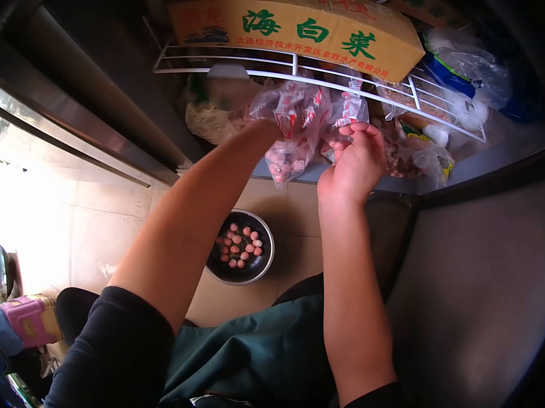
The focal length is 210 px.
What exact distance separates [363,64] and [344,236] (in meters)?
0.247

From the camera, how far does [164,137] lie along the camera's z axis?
1.083ft

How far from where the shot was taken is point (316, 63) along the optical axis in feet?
1.430

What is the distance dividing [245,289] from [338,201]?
1.784ft

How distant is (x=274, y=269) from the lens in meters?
0.694

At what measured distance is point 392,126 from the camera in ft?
1.524

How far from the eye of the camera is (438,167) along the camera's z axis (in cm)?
35.1

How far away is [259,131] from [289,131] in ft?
0.255

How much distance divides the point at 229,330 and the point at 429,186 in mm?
601

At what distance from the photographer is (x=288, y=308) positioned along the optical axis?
0.324 m

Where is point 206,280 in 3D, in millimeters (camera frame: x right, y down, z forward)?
(-215, 257, 637)

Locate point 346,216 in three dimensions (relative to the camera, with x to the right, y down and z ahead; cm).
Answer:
(8.4, 1.5, 22.8)

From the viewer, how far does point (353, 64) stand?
0.242 metres

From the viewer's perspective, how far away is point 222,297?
24.93 inches

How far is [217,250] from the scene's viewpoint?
670mm

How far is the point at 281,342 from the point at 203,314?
18.26 inches

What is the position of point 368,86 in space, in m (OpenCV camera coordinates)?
(0.289, -0.342, 0.497)
